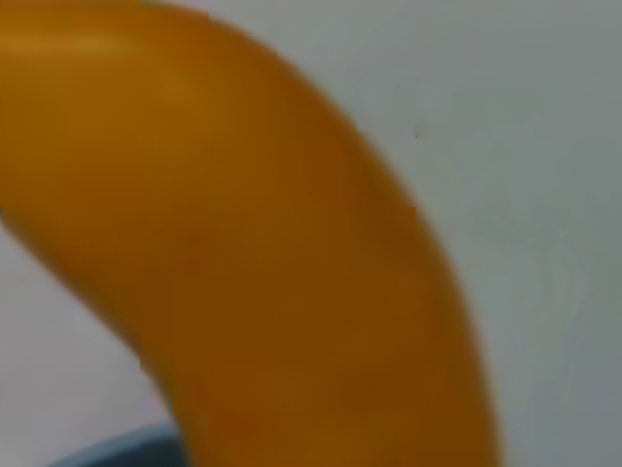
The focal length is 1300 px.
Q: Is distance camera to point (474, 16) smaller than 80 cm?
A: Yes
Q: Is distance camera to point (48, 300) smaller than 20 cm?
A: No
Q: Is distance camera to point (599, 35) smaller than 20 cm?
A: No
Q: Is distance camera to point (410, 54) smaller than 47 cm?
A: Yes
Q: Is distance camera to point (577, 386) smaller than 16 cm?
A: No
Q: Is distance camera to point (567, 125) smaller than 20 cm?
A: No
